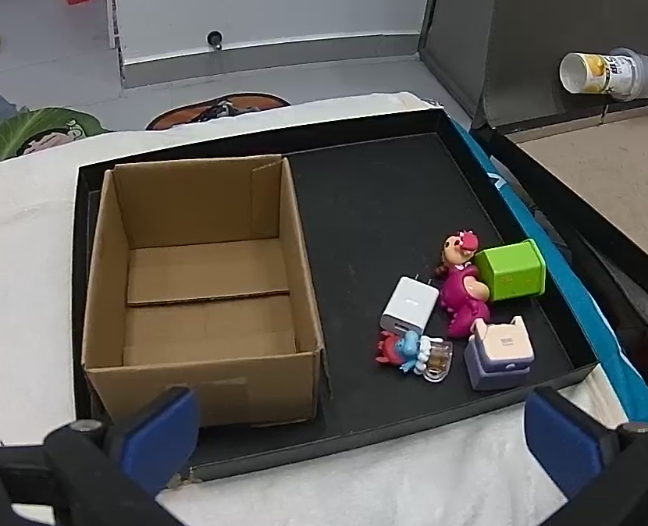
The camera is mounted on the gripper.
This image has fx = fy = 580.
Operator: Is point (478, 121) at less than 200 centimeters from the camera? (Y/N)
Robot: Y
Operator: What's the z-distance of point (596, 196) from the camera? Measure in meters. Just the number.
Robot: 0.663
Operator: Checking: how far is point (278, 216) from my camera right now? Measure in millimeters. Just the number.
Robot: 535
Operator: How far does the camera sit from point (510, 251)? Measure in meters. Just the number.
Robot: 0.497
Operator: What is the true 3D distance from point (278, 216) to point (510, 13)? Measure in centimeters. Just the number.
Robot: 48.5
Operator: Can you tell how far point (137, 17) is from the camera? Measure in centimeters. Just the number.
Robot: 144.2
